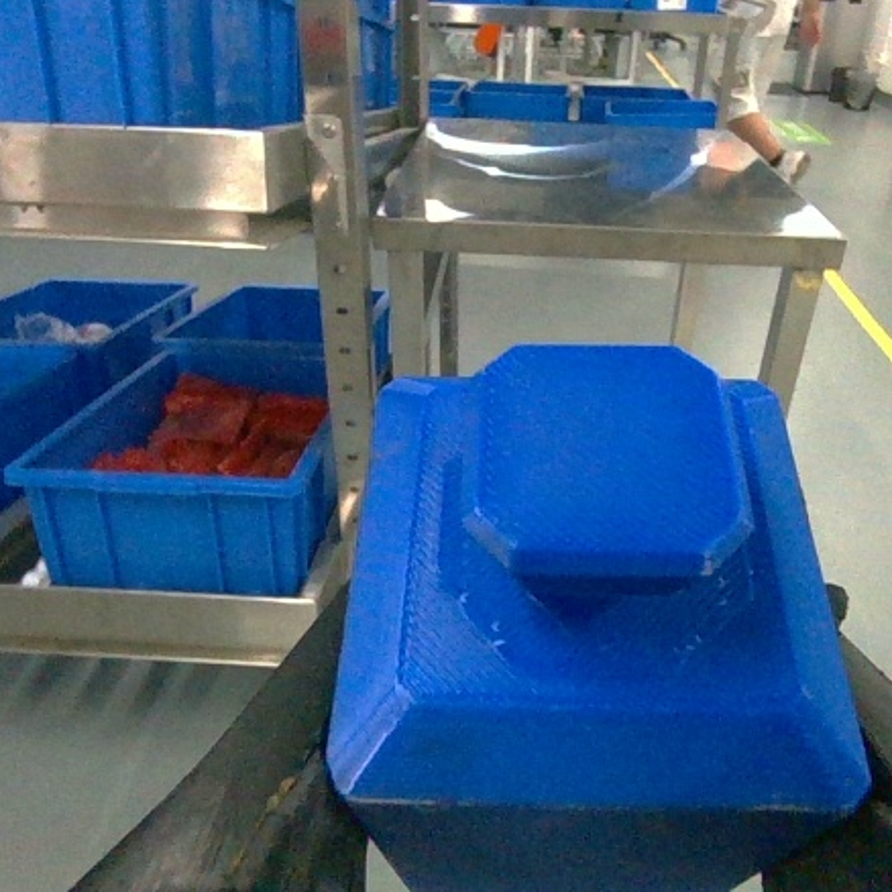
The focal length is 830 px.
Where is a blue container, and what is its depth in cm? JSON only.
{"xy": [595, 697], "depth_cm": 6.3}
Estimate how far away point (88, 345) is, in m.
1.379
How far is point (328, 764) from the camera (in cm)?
6.5
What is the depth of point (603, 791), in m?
0.065
